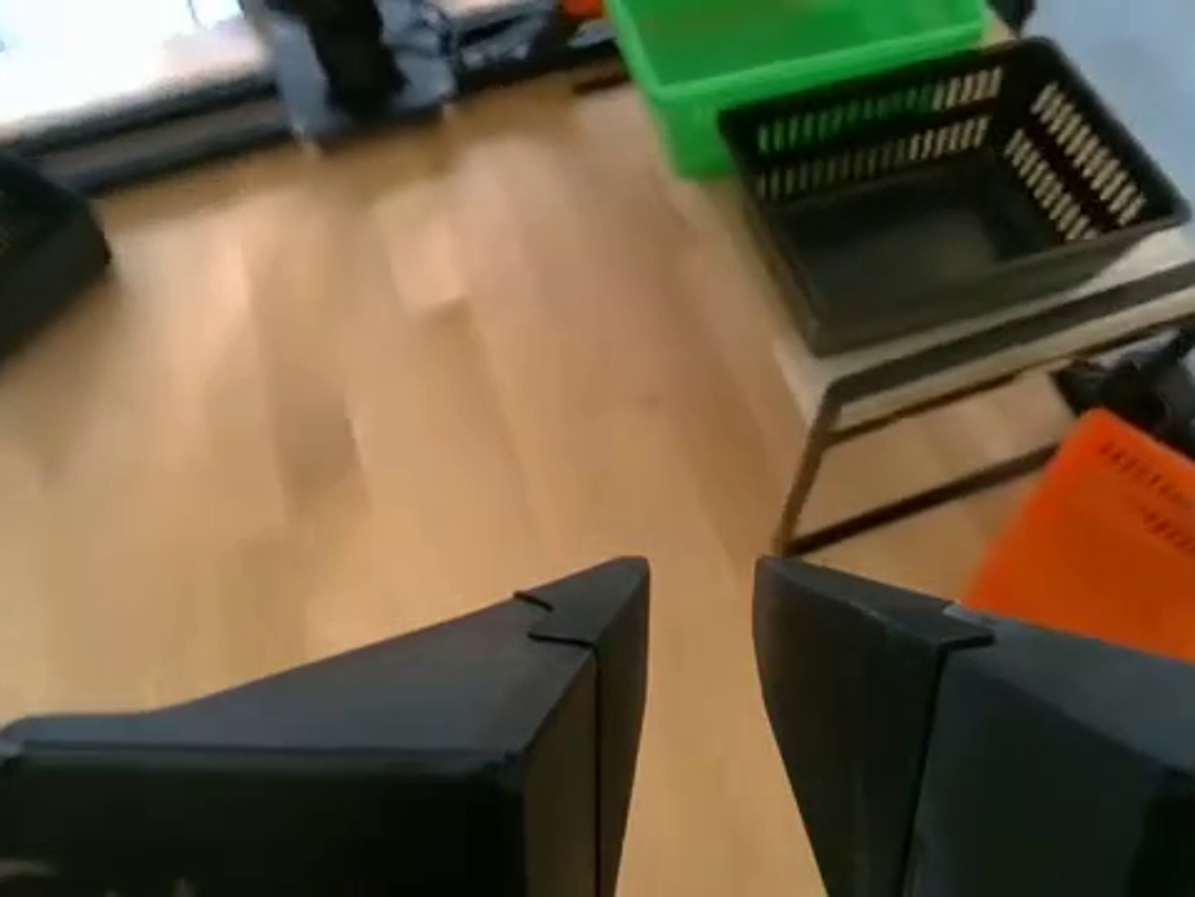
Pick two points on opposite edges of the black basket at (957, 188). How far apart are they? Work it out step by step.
True span: about 15.9 cm
Edge pixels: (762, 238), (1132, 137)
Span in the image = sqrt((1132 - 762)^2 + (238 - 137)^2) = 384 px
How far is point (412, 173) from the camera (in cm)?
60.8
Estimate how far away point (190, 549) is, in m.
0.479
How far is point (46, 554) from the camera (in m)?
0.481
